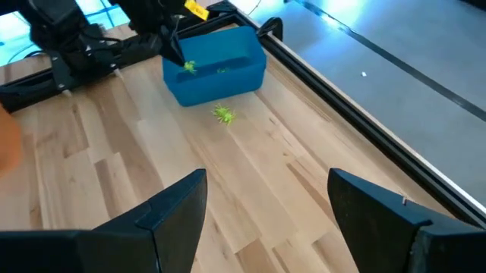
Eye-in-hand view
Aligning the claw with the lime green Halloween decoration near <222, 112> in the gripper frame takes 5.9 centimetres to the left and 6.4 centimetres down.
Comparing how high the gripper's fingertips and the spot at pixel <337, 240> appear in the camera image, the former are higher.
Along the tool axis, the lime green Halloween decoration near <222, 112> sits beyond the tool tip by 34.9 centimetres.
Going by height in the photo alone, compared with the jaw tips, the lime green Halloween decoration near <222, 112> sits higher.
